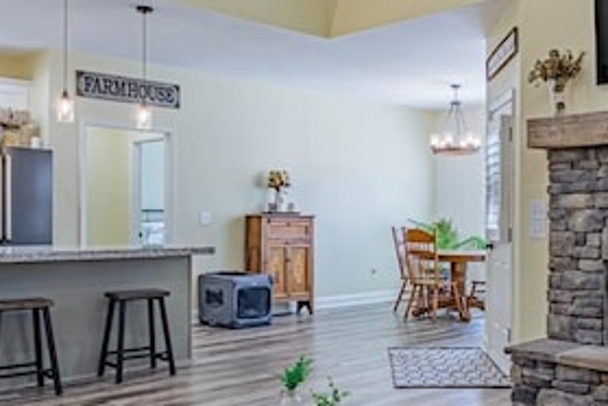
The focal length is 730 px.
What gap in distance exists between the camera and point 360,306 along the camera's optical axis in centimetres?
995

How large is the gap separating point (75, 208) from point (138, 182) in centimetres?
213

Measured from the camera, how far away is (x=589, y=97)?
493 centimetres

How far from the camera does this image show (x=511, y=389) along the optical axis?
5.00 metres

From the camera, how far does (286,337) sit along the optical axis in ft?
24.7

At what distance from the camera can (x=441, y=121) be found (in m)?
11.0

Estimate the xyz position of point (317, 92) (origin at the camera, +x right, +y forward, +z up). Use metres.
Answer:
(0.20, 9.81, 1.46)

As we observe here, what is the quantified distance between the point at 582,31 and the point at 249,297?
4.73 metres

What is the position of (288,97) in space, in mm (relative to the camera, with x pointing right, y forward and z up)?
(-170, 9581, 1363)

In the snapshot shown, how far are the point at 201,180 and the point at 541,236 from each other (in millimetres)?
4651

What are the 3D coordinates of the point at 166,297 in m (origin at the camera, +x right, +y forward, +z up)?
(-1.10, 6.11, -0.78)

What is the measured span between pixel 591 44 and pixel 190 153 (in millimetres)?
5019

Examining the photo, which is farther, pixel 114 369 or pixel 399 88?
pixel 399 88

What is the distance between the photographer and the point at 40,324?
5350 mm

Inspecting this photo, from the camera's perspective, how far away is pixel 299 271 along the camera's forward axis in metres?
9.19

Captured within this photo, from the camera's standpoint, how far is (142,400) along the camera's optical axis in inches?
195

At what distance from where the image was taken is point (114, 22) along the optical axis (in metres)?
6.72

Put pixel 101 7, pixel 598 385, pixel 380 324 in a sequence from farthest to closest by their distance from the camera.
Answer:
1. pixel 380 324
2. pixel 101 7
3. pixel 598 385

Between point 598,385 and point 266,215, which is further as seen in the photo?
point 266,215

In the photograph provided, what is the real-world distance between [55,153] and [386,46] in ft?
11.7

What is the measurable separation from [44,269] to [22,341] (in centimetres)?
53

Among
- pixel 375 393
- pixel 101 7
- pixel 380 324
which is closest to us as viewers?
pixel 375 393

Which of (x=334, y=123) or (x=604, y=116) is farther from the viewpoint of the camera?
(x=334, y=123)
